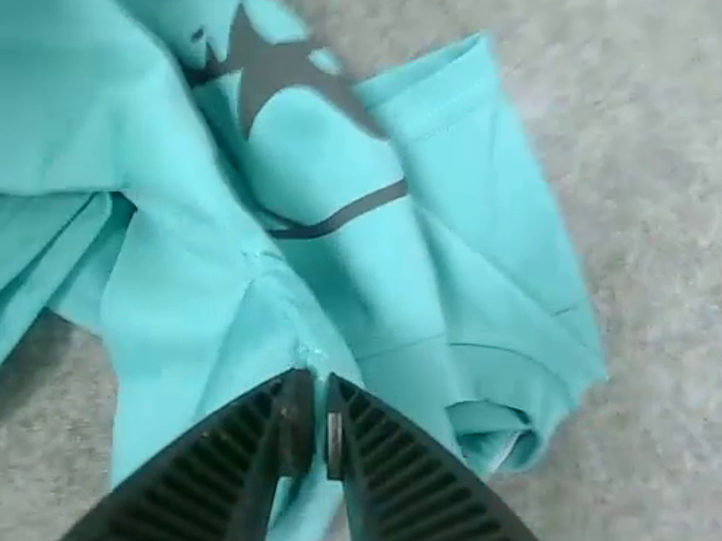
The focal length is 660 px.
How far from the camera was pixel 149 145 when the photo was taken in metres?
0.164

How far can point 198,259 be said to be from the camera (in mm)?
174

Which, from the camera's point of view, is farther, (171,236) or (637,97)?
(637,97)

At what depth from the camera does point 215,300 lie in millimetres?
173

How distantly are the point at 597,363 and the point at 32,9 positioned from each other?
8.04 inches

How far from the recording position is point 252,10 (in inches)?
7.04

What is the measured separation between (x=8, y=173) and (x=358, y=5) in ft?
0.374

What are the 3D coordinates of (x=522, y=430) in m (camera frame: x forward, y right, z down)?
(0.204, 0.050, 0.050)

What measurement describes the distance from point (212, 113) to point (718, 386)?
0.212 m

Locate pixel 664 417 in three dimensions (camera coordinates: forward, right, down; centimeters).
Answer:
(25.1, 11.6, 5.6)

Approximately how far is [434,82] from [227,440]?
0.486ft

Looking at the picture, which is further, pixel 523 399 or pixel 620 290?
pixel 620 290

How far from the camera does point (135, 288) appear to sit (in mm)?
179

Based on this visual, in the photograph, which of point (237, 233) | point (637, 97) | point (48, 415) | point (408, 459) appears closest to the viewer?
point (408, 459)

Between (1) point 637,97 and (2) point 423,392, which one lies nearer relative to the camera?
(2) point 423,392

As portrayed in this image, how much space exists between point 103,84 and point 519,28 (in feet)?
0.441

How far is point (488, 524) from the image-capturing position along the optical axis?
9.0cm

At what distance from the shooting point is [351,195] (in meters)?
0.179

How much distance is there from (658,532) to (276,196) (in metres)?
0.199

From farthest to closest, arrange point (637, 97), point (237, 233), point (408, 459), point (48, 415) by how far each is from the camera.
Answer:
1. point (637, 97)
2. point (48, 415)
3. point (237, 233)
4. point (408, 459)

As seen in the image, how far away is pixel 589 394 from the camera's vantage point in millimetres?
243

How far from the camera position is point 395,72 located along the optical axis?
212 mm

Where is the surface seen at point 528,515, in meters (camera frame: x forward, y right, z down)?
(0.243, 0.062, 0.090)
